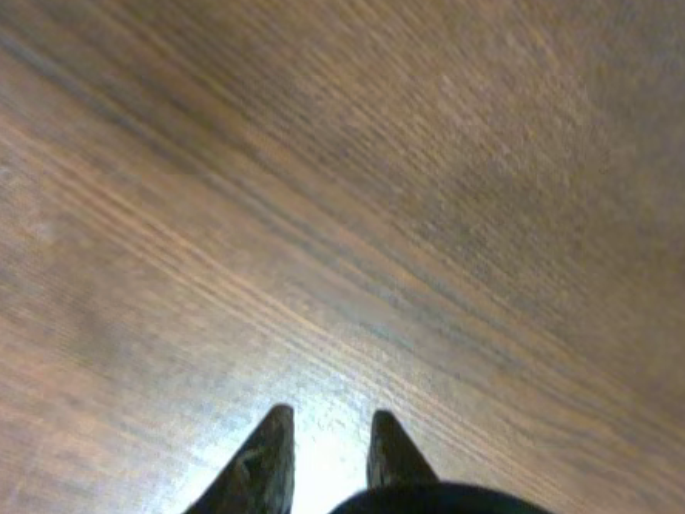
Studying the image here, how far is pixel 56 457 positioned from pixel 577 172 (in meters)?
0.174

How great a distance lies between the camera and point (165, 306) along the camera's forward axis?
0.131 metres

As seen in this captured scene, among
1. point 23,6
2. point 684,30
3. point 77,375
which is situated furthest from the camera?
point 684,30

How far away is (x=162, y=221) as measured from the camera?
125 mm

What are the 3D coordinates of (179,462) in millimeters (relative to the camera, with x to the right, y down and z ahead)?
(-47, 60, 145)

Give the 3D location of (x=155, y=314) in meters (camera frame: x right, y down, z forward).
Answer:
(-0.049, 0.015, 0.131)

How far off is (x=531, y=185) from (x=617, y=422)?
112 mm

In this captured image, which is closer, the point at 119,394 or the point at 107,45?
the point at 107,45

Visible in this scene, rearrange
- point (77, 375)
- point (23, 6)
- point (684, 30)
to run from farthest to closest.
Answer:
point (684, 30)
point (77, 375)
point (23, 6)

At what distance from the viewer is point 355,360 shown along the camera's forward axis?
0.505ft

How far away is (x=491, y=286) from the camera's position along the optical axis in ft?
0.531

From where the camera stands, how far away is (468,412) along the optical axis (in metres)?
0.174

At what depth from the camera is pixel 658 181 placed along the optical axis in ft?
0.560

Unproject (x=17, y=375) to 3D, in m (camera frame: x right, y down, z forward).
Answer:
(-0.081, 0.030, 0.124)

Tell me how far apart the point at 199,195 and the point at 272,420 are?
64 millimetres

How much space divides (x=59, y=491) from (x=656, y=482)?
0.235 metres

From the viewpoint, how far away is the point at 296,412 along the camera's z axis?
0.153 meters

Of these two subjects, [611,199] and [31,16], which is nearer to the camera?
[31,16]

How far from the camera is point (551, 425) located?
0.189 meters

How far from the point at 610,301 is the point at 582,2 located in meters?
0.101

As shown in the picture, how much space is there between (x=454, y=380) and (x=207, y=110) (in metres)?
0.114

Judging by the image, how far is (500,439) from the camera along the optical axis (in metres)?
0.183

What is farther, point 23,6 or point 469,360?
point 469,360
